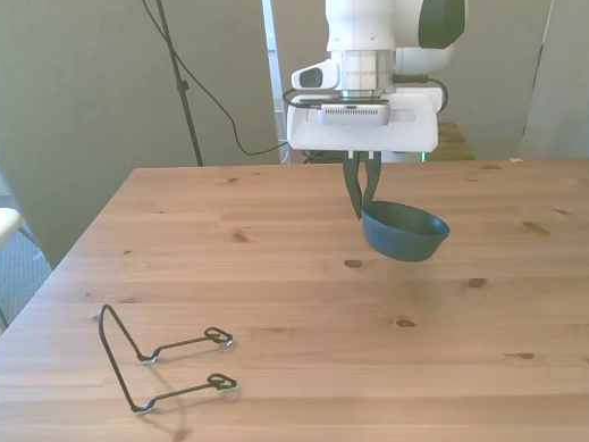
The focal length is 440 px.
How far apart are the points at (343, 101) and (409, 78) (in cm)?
8.6
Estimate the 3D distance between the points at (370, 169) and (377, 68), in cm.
13.1
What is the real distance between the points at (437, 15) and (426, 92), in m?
0.105
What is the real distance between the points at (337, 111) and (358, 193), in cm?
11.3
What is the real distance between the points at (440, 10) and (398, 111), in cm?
13.7
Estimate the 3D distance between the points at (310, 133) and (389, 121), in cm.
10.6
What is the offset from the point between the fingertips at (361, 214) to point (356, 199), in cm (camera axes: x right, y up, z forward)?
-0.7, 2.1, -1.6
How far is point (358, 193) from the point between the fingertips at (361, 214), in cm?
3.5
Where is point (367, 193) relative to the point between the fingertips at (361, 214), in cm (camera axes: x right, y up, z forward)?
0.6, 2.8, -2.2
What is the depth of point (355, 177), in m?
0.596
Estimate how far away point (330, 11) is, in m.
0.524
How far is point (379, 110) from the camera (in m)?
0.559
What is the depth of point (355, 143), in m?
0.576
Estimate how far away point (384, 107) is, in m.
0.557
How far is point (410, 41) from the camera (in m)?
0.596
